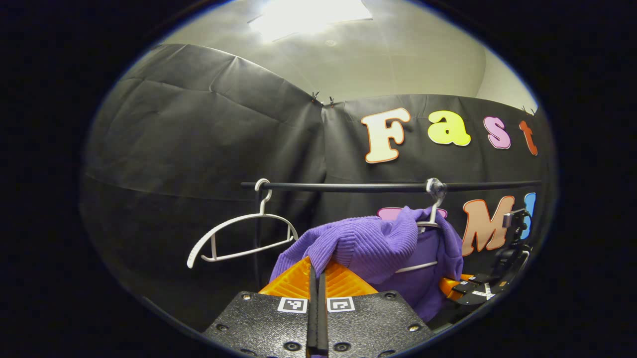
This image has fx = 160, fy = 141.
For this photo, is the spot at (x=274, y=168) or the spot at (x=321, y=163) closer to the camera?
the spot at (x=274, y=168)

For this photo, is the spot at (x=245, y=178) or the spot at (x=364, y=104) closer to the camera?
the spot at (x=245, y=178)

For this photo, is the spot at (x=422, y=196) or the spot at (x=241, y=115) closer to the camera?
the spot at (x=241, y=115)

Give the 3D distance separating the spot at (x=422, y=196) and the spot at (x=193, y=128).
879 millimeters

